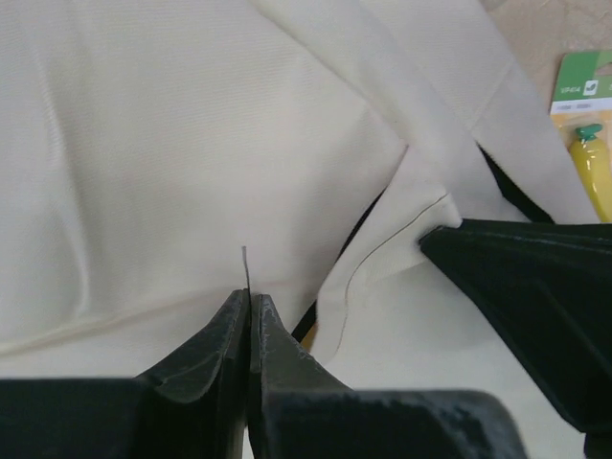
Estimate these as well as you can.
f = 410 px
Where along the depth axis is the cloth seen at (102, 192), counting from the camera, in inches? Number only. 6.2
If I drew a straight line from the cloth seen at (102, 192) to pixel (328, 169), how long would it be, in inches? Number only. 3.6
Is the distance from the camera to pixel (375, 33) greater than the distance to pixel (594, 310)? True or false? True
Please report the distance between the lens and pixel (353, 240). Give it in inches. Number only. 6.9
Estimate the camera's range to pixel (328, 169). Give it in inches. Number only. 6.7
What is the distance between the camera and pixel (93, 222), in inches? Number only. 6.3
